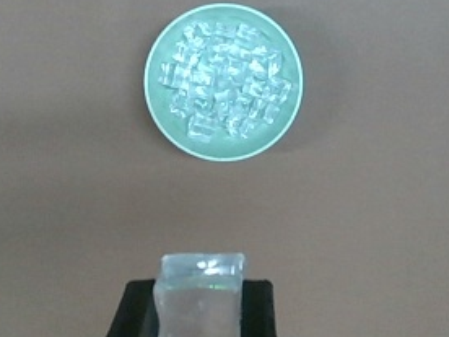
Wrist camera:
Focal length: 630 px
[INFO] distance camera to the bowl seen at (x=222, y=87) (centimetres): 56.4
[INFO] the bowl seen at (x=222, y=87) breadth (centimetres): 13.7
